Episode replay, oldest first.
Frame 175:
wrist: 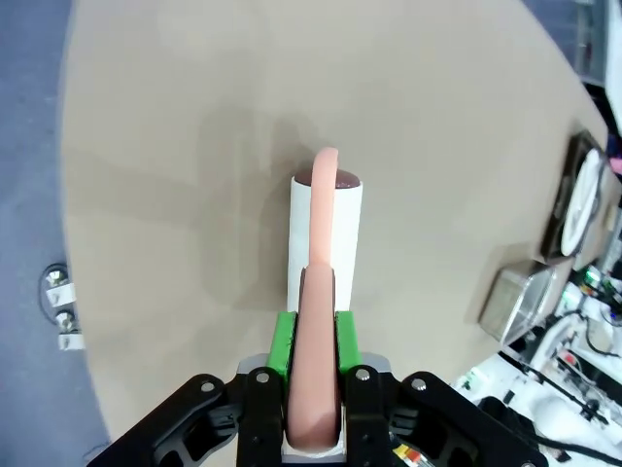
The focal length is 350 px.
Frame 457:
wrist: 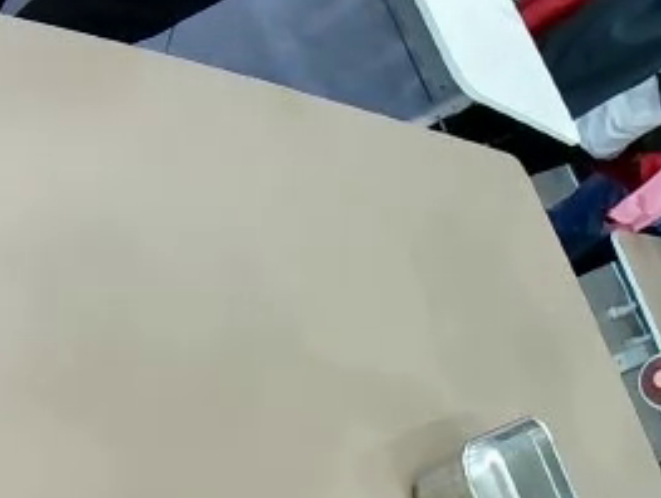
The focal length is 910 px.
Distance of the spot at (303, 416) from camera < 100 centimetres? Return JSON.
{"value": true}
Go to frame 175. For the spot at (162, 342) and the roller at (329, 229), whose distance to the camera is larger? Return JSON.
{"value": "spot at (162, 342)"}
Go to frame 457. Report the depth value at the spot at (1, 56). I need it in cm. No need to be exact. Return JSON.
{"value_cm": 53}
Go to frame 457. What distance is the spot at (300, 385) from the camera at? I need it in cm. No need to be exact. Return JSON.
{"value_cm": 62}
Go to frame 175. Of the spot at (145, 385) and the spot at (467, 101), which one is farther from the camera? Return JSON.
{"value": "spot at (467, 101)"}
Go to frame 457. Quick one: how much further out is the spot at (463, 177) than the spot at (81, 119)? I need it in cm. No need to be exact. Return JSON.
{"value_cm": 50}
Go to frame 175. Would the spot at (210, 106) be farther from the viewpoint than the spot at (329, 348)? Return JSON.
{"value": true}
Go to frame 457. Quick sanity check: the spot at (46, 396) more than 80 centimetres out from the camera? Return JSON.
{"value": false}
